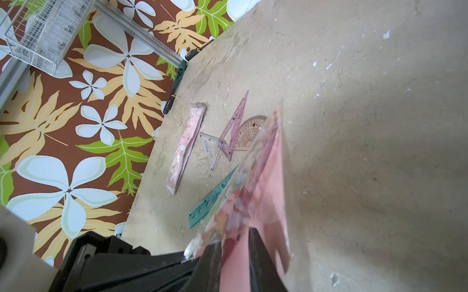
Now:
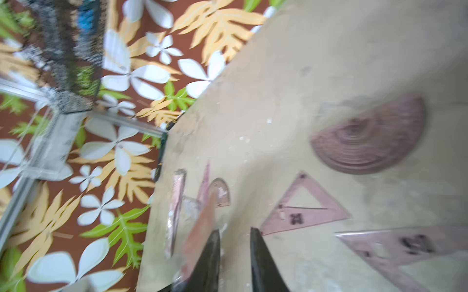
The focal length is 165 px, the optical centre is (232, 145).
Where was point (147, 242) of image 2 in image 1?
[146, 174]
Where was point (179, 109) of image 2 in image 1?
[209, 33]
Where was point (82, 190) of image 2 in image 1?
[83, 98]
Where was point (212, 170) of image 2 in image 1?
[251, 106]
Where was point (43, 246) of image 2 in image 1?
[35, 145]
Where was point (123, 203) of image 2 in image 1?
[126, 127]
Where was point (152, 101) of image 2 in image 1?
[179, 10]
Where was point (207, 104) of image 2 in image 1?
[255, 23]
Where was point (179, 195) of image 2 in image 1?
[195, 131]
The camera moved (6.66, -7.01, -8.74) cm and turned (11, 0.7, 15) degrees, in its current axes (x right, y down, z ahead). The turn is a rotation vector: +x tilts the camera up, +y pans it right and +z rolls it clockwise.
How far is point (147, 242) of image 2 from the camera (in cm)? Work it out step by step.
Match in image 1: (146, 174)
Lens distortion: small, but non-square pixels can throw off triangulation
Estimated depth ≈ 66.3 cm
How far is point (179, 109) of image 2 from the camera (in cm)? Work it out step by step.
Match in image 1: (209, 33)
Lens distortion: small, but non-square pixels can throw off triangulation
Estimated depth ≈ 73.5 cm
